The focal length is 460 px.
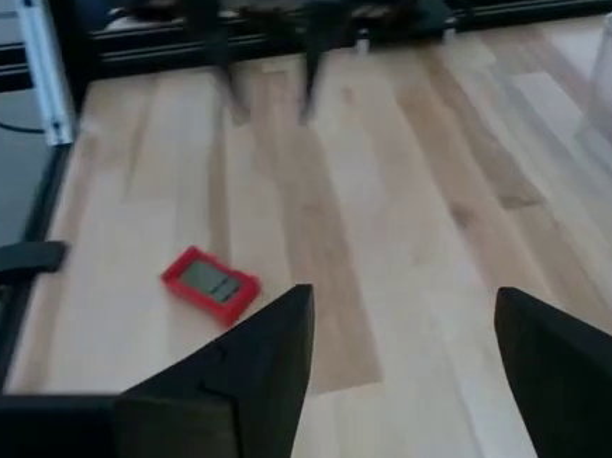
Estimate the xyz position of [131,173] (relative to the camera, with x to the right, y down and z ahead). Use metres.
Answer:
(-0.156, -0.050, 0.437)

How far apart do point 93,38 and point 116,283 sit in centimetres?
32.2

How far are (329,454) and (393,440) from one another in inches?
1.46

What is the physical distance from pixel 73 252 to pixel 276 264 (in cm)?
16.1

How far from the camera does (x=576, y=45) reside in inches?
20.05

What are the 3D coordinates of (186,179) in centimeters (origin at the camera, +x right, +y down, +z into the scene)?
(-10.5, -4.5, 42.4)

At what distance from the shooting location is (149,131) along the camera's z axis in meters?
0.48

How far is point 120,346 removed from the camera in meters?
0.32

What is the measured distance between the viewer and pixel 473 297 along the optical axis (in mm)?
313

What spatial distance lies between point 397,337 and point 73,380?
209mm

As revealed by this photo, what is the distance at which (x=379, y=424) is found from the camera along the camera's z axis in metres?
0.27

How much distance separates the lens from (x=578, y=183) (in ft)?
1.21

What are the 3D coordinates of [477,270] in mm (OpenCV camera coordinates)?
(127, 31, 326)

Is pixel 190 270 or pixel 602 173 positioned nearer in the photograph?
pixel 190 270

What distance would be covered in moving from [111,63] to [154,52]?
1.86 inches

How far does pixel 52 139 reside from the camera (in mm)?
474

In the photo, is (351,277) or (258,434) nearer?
(258,434)

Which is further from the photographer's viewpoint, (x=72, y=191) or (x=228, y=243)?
(x=72, y=191)

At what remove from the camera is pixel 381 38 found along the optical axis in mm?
539

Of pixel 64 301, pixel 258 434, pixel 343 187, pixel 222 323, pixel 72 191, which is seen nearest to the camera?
pixel 258 434

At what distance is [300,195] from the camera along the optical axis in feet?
1.30

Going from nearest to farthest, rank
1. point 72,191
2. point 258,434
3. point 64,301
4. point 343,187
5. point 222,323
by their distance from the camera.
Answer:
point 258,434
point 222,323
point 64,301
point 343,187
point 72,191

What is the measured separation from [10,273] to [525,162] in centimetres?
42.6
